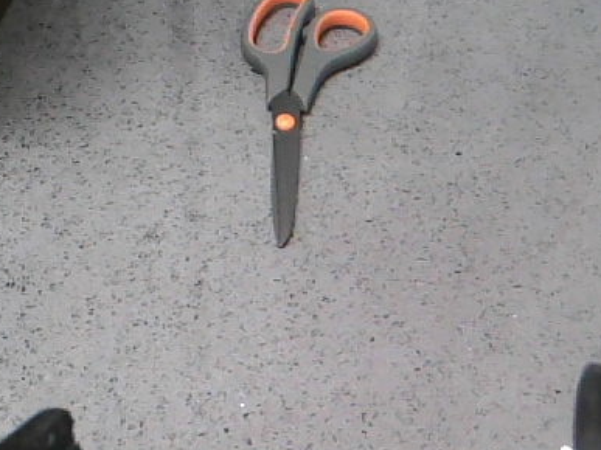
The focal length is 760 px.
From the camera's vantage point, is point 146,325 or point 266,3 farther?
point 266,3

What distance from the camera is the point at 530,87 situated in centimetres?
45.0

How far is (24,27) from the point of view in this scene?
0.448 metres

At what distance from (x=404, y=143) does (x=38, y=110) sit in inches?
7.59

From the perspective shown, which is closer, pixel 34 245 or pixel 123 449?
pixel 123 449

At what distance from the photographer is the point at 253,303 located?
337mm

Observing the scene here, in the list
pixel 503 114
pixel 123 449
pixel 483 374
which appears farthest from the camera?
pixel 503 114

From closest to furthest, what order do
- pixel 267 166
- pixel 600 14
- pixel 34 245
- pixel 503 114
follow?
pixel 34 245 → pixel 267 166 → pixel 503 114 → pixel 600 14

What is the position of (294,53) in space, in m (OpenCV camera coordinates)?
(-0.003, -0.098, 0.440)

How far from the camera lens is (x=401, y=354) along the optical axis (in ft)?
1.069

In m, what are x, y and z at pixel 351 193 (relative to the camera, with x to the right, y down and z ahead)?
(0.026, -0.016, 0.385)

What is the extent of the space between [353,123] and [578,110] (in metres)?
0.133

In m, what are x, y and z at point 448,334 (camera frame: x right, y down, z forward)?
(0.065, 0.048, 0.334)

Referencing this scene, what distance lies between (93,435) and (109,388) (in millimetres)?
20

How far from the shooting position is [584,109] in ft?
1.448

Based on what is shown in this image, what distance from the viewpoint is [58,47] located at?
43.9cm

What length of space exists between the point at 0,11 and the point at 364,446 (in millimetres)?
321

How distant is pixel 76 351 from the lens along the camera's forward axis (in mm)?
316

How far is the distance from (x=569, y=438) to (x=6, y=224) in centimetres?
26.2

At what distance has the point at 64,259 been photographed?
34.4 centimetres

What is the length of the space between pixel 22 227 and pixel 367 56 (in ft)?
0.723

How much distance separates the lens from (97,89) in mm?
419

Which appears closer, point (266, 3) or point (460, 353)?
point (460, 353)
